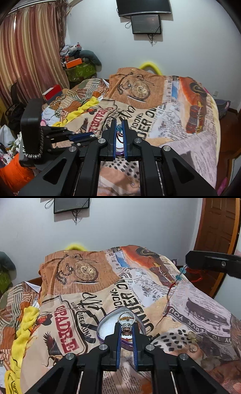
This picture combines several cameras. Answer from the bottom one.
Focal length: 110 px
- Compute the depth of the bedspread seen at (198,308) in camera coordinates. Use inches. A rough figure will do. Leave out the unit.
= 11
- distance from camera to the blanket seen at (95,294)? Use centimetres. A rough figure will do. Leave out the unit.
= 43
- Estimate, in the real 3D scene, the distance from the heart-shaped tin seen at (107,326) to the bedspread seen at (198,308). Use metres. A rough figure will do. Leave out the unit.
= 0.28
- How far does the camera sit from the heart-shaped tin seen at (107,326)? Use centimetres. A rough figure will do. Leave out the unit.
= 23
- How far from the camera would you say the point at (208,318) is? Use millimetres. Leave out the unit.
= 248
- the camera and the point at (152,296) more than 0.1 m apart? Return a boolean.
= true
